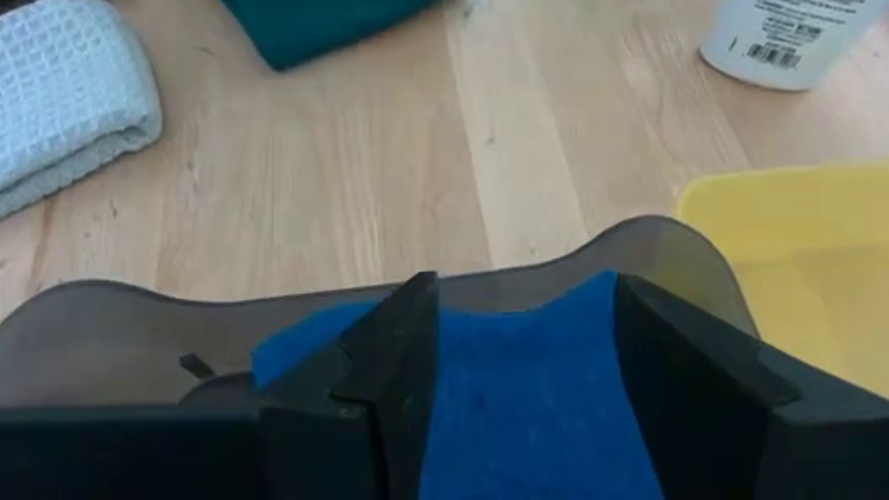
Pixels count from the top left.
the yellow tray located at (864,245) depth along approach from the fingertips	0.136 m
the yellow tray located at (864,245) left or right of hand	right
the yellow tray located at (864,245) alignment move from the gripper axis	right 0.174 m, down 0.053 m
